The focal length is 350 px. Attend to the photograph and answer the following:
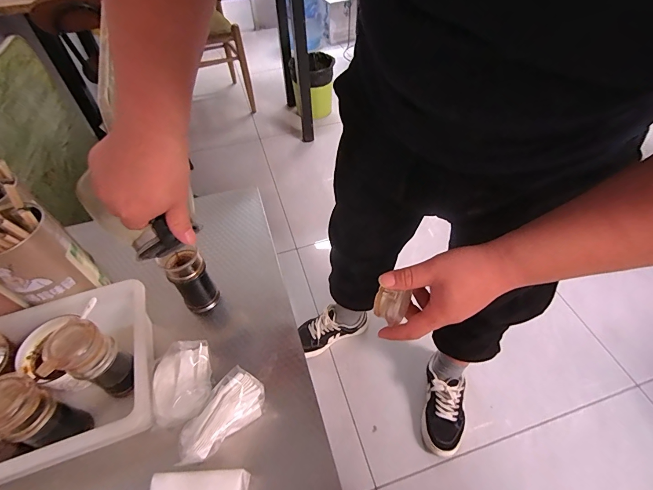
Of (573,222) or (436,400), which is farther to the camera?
(436,400)

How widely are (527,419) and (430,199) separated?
2.539 feet

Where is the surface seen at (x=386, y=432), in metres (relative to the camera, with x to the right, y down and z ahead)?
(0.159, 0.494, 0.914)

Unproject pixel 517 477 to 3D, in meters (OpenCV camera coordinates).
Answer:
(0.461, 0.562, 0.838)

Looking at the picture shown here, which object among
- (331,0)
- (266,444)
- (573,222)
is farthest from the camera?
(331,0)

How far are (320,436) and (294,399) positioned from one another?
0.059 metres

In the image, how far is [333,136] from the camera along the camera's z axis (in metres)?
1.769

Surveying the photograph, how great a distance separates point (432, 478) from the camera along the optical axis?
83.5 centimetres

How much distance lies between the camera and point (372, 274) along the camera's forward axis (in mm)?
770

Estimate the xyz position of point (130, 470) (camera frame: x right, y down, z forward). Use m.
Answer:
(-0.272, 0.312, 0.481)

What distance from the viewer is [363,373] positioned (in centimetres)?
101.8

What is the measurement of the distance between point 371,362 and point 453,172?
0.730 meters

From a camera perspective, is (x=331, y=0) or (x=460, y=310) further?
(x=331, y=0)

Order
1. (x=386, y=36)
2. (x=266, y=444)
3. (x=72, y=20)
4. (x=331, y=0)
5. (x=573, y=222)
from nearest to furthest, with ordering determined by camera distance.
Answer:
(x=573, y=222)
(x=386, y=36)
(x=266, y=444)
(x=72, y=20)
(x=331, y=0)

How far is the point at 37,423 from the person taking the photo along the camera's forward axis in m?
0.391

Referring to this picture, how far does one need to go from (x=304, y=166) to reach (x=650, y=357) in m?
1.436

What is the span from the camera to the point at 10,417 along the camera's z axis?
1.179 feet

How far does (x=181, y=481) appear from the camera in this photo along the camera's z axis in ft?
1.266

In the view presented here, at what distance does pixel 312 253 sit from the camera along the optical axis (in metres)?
1.337

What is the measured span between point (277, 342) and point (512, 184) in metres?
0.400

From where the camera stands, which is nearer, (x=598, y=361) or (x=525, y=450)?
(x=525, y=450)

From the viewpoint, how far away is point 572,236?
0.962ft

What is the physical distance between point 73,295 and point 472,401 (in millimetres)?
963
